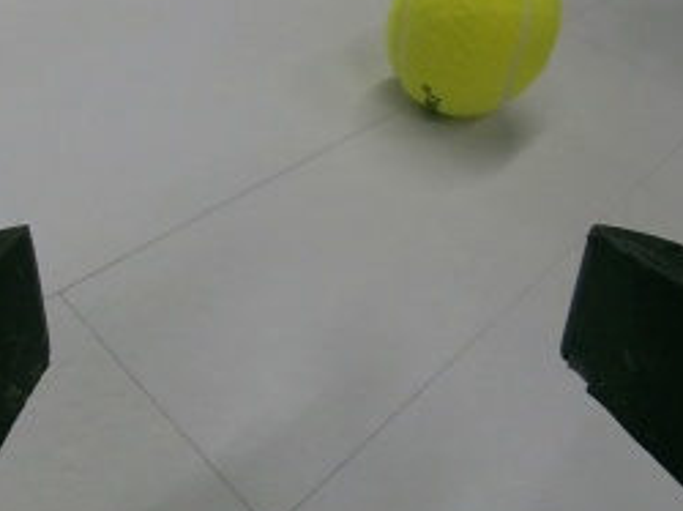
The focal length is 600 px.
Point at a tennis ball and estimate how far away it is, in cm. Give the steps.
Position in the image: (474, 25)
Opposite edges: (389, 47), (550, 47)
Size in pixels = 550 - 389 = 161 px
Actual size: about 5.9 cm
Depth = focal length * actual size / size in pixels = 600 * 5.9 / 161 = 22.0 cm
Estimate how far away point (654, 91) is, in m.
0.29
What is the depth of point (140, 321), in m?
0.17
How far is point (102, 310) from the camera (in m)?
0.17
